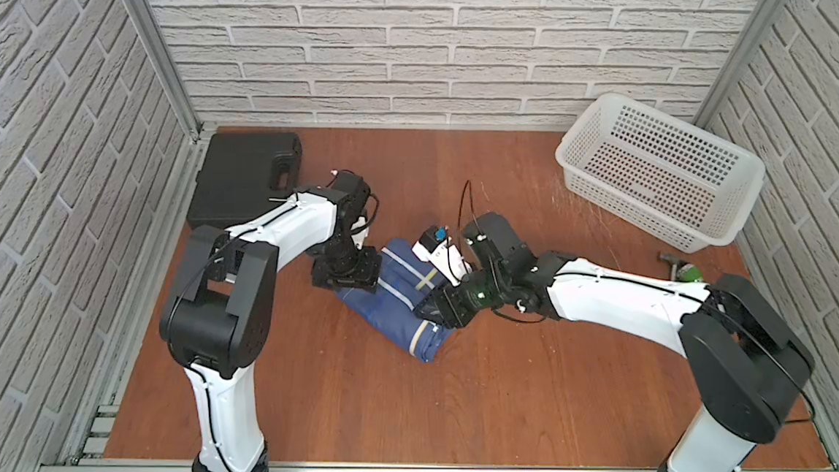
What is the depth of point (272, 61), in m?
1.13
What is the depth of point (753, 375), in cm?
46.7
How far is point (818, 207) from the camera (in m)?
0.89
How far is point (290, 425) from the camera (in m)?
0.83
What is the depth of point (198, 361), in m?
0.55
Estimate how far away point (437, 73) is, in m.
1.15
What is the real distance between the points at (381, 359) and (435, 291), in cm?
19.5
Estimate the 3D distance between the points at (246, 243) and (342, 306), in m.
0.43
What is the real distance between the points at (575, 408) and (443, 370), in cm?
21.7
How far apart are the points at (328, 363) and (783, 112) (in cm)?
94.2
